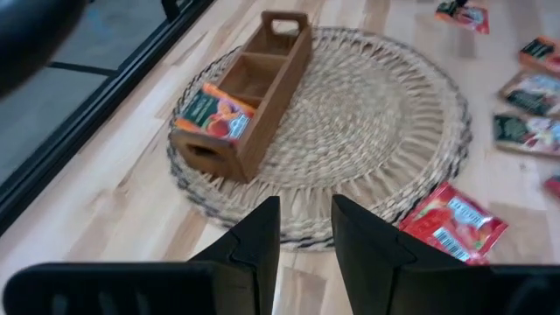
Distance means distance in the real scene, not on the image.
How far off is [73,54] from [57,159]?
2.360 metres

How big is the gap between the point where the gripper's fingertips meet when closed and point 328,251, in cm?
16.9

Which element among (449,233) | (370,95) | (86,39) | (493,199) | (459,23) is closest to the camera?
(449,233)

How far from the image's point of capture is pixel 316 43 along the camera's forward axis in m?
0.453

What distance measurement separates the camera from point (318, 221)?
277 mm

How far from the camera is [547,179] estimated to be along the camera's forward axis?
0.903 feet

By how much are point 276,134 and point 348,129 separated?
0.088m

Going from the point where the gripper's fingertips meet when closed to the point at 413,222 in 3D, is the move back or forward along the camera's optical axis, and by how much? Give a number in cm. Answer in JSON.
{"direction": "forward", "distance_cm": 15.1}

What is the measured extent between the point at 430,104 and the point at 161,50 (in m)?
0.439

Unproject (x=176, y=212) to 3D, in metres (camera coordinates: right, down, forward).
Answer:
(-0.114, 0.057, 0.307)

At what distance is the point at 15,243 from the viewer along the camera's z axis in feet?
1.010

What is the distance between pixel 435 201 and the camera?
0.269m

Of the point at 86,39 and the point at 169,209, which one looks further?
the point at 86,39

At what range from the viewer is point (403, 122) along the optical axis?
1.110ft

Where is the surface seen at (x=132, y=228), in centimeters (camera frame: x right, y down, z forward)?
(-16.0, 7.4, 30.1)

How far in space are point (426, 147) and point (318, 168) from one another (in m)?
0.123

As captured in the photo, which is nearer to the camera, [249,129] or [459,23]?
[249,129]

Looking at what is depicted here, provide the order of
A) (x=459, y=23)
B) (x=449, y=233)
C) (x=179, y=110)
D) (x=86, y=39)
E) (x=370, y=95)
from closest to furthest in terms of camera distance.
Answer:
(x=449, y=233) < (x=370, y=95) < (x=179, y=110) < (x=459, y=23) < (x=86, y=39)

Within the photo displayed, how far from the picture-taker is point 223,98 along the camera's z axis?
0.318m

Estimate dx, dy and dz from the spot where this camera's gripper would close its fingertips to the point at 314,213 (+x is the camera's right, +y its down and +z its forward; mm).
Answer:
(23, 34, 174)

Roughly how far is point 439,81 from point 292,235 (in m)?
0.279

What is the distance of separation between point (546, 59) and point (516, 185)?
0.218 metres

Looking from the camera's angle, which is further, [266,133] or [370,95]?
[370,95]

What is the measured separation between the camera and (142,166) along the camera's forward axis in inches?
13.85

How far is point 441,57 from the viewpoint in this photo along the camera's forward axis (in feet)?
1.318

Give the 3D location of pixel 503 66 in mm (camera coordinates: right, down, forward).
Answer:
(297, -125, 375)

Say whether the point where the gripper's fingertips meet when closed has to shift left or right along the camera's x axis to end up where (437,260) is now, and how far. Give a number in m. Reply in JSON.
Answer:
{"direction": "right", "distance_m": 0.023}
